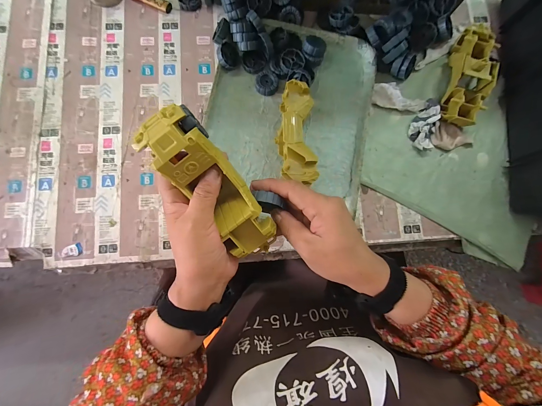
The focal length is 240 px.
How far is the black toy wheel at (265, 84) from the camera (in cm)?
39.9
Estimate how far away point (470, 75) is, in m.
0.370
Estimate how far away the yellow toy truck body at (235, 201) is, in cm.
24.3
